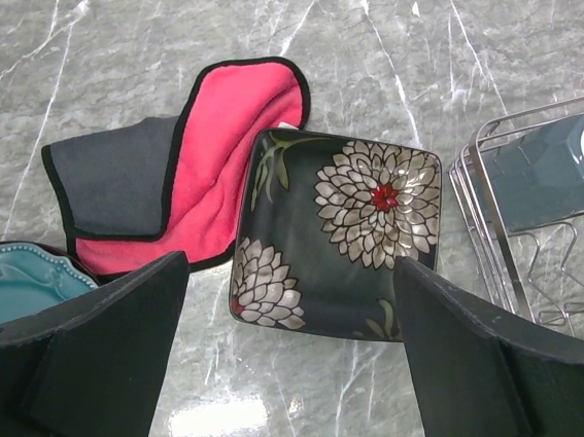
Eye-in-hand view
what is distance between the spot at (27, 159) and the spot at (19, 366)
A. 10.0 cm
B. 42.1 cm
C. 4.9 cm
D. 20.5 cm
B
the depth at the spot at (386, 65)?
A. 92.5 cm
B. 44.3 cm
B
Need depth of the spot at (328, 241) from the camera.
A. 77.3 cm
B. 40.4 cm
B
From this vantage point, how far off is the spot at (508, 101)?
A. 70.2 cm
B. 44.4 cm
B
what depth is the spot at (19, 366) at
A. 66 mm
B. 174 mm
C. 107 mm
A
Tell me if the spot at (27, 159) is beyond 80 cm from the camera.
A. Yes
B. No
B
